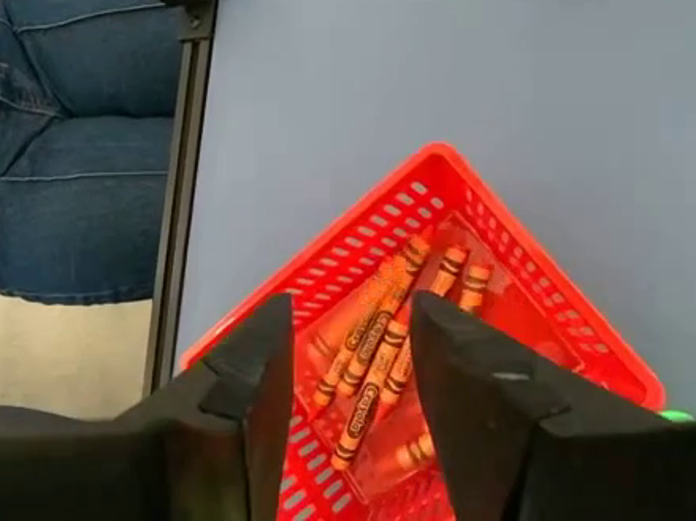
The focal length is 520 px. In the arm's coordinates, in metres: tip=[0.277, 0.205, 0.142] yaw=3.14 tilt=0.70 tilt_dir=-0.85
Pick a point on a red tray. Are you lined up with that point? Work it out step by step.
Red tray: pixel (511, 315)
Where the gripper would land if it went straight down: (479, 313)
Offset right in the image ≈ 0.013 m
Offset up in the image ≈ -0.001 m
Image right, in the arm's axes = (cos(yaw), sin(yaw)) = (cos(3.14), sin(3.14)) = (-1.000, 0.002)
Image up, in the arm's axes = (-sin(yaw), cos(yaw)) = (-0.002, -1.000)
Move = offset right · image right + offset up · image up = 0.013 · (-1.000, 0.002) + (-0.001) · (-0.002, -1.000) = (-0.013, 0.001) m
New position = tip + move = (0.277, 0.205) + (-0.013, 0.001) = (0.264, 0.206) m
Distance to move = √((-0.013)² + 0.001²) = 0.013 m
Lined up (within 0.02 m)? 0.013 < 0.02, so yes
